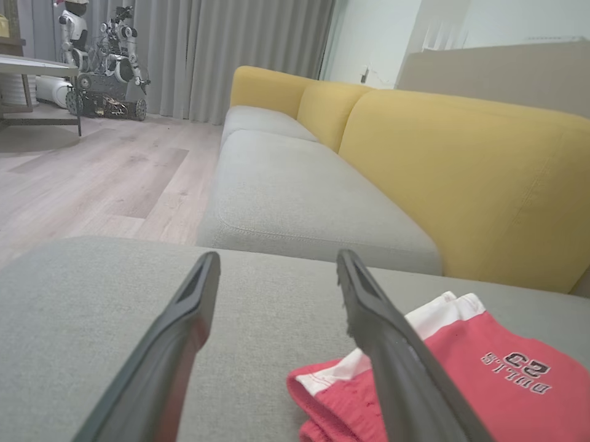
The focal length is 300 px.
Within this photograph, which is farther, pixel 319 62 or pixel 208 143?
pixel 319 62

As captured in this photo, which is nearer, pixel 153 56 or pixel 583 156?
pixel 583 156

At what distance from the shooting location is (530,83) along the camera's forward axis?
98.6 cm

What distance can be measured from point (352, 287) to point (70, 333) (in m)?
0.288

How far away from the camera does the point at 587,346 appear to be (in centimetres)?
40.1

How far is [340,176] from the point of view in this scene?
100.2 cm

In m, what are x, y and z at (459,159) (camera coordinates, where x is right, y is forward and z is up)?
(0.416, 0.789, 0.156)

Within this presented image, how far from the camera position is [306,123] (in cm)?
230.4

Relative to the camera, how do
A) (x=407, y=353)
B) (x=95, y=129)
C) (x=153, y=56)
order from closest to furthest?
(x=407, y=353), (x=95, y=129), (x=153, y=56)

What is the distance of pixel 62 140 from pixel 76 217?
1138 mm

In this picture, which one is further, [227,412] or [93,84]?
[93,84]

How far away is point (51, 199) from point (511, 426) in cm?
152.0

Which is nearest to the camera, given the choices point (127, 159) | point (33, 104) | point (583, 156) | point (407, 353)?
point (407, 353)

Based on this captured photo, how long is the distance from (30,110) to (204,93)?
5.402 feet

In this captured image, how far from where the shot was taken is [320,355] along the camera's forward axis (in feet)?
0.938

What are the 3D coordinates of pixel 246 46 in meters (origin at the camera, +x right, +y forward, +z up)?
(-0.519, 3.250, 1.877)

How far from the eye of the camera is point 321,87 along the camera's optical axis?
7.203 feet

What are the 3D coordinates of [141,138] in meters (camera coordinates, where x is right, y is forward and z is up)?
(-1.208, 2.314, 0.654)

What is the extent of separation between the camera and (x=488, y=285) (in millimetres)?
534

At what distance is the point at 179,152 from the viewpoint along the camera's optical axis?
215.4 cm

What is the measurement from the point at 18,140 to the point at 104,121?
0.955 m

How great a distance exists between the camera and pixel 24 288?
0.295m

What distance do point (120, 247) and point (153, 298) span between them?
0.435 feet
